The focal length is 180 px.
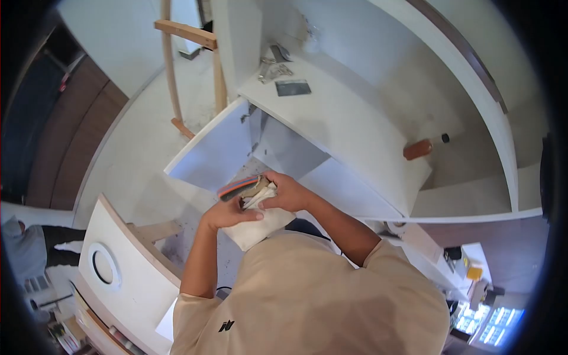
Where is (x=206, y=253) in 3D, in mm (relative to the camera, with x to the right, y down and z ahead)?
(-157, 166, 359)

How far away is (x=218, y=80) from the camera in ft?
1.961

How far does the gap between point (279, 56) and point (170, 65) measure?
1.964ft

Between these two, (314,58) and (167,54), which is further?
(167,54)

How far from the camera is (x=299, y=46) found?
0.606 m

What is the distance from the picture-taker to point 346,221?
37.8 centimetres

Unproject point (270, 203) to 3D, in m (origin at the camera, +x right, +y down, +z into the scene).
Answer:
(-0.016, 0.054, 0.401)

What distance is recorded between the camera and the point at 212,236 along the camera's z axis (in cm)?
37.3

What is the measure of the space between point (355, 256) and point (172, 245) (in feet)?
4.537

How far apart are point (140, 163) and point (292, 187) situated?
1445 millimetres

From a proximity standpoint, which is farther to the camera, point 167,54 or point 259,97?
point 167,54

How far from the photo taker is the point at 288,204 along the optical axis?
1.265 feet

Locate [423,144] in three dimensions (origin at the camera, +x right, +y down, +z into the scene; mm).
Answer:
(515, -122, 482)

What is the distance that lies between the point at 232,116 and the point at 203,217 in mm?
395

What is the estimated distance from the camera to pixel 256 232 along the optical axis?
433 millimetres

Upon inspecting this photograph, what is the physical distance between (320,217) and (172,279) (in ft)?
1.818

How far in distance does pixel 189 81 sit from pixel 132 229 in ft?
4.765

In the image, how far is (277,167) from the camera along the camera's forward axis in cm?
128.8

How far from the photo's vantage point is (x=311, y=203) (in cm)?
38.4

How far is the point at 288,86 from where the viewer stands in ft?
1.849
